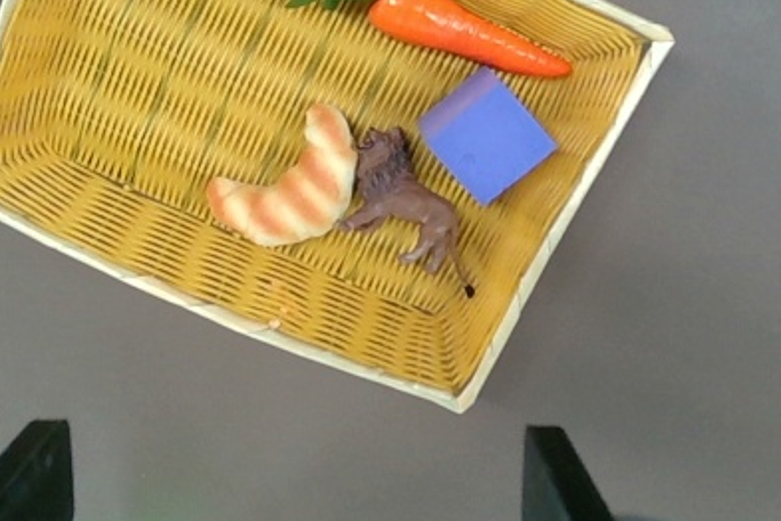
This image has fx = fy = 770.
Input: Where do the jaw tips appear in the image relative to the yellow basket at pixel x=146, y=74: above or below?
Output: below
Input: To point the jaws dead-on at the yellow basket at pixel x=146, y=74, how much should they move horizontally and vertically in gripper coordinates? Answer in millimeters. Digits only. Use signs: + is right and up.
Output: [-135, +77]
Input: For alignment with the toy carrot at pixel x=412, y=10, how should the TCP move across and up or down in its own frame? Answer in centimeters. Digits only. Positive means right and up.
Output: [+5.0, +11.8]
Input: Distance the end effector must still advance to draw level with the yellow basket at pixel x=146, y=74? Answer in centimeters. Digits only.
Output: 39.4
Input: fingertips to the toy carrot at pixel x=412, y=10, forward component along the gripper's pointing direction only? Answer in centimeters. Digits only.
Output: 34.6
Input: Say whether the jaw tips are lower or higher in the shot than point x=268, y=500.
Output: higher
